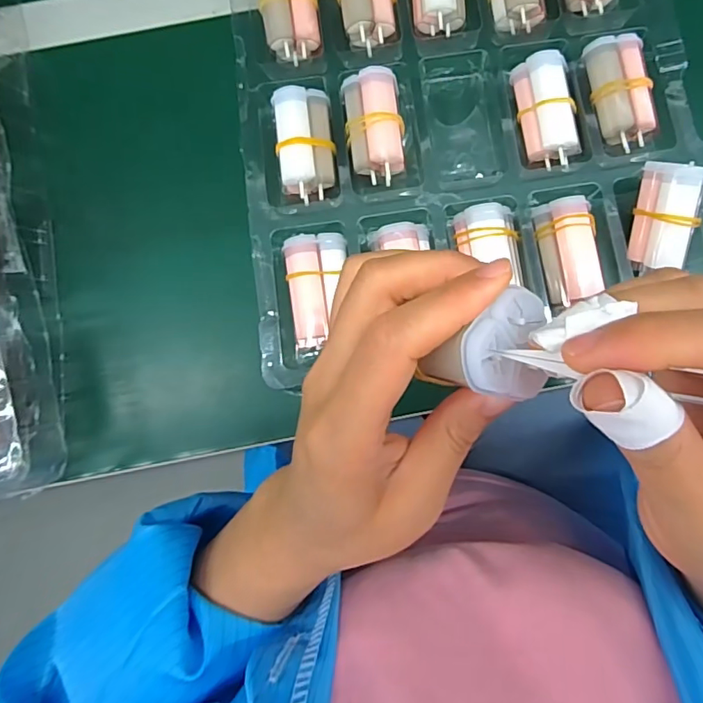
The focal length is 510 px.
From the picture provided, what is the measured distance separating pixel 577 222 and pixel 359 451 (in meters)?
0.19

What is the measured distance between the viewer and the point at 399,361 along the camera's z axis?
152 millimetres

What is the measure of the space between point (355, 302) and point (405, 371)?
0.03m

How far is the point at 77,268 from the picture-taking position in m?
0.36

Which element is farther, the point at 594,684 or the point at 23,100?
the point at 23,100

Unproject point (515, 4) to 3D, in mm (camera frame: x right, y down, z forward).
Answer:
(104, -222, 277)

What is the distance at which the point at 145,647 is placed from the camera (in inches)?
9.43

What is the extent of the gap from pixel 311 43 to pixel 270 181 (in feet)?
0.33

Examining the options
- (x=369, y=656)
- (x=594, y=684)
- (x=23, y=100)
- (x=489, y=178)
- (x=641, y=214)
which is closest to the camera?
(x=594, y=684)

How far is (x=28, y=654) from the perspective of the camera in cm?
30.3

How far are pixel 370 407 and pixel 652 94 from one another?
0.27 m

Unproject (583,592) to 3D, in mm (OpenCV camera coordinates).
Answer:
(98, 96, 219)

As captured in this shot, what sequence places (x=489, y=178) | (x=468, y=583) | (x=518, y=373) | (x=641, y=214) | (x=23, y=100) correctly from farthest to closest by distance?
(x=23, y=100)
(x=489, y=178)
(x=641, y=214)
(x=468, y=583)
(x=518, y=373)

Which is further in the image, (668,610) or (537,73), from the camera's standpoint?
(537,73)

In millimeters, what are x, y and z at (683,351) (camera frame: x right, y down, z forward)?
(80, -1, 113)

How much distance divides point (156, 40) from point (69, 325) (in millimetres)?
205

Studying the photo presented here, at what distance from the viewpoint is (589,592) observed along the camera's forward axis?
219mm

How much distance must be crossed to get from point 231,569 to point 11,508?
5.117ft

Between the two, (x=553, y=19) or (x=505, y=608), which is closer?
(x=505, y=608)

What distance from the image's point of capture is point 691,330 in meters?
0.11

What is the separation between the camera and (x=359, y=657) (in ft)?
0.71

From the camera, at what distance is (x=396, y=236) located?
0.29m

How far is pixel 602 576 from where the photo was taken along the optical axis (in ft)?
0.74
